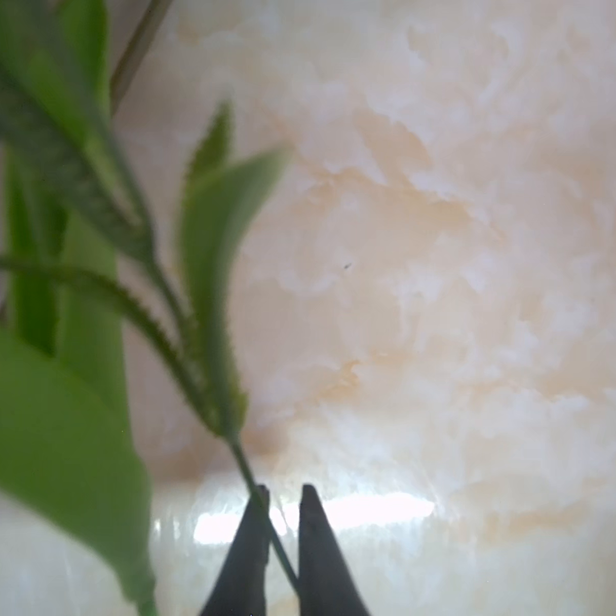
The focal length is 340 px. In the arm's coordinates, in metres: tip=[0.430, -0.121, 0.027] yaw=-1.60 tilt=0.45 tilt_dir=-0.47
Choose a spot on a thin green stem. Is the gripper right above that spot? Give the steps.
Thin green stem: at (243, 462)
Going straight down, the gripper lands at: (267, 474)
Offset right in the image ≈ -0.007 m
Offset up in the image ≈ 0.004 m
Image right, in the arm's axes = (cos(yaw), sin(yaw)) = (cos(-1.60), sin(-1.60)) = (-0.029, -1.000)
Image up, in the arm's axes = (-sin(yaw), cos(yaw)) = (1.000, -0.029)
Move = offset right × image right + offset up × image up = -0.007 × (-0.029, -1.000) + 0.004 × (1.000, -0.029) = (0.004, 0.007) m
Target = tip + move = (0.430, -0.121) + (0.004, 0.007) = (0.434, -0.114) m
Distance to move = √(0.004² + 0.007²) = 0.008 m
Lined up (within 0.02 m)? 0.008 < 0.02, so yes
